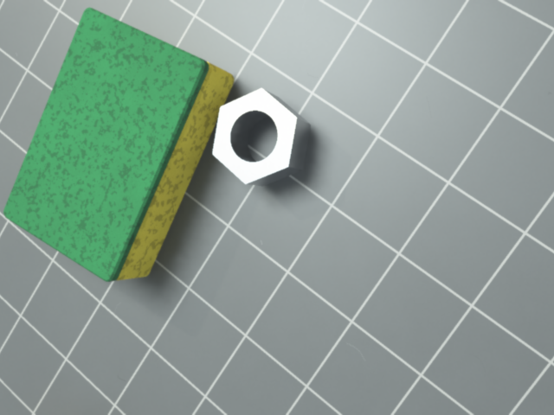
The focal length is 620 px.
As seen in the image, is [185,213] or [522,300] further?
[185,213]

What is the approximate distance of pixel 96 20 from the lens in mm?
305

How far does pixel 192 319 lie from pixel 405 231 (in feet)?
0.387

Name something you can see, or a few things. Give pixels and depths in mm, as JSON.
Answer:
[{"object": "sponge", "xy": [116, 147], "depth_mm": 299}, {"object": "nut", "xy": [241, 128], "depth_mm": 299}]

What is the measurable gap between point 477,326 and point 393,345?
0.038 m

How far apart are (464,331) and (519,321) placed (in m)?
0.024

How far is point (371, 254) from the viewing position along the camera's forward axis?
0.936 ft

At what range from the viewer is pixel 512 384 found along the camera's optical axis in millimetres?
261

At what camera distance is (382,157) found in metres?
0.284

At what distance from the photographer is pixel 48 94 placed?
1.170ft

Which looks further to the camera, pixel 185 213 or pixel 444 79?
pixel 185 213

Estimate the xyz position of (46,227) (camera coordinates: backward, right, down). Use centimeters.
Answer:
(-31.3, -11.4, 1.0)

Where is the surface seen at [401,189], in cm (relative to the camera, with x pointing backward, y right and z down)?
(-28.1, 5.6, -0.8)

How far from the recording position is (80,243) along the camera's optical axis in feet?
1.001

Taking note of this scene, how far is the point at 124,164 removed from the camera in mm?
297

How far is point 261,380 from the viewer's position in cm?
30.4

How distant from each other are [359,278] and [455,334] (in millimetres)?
49
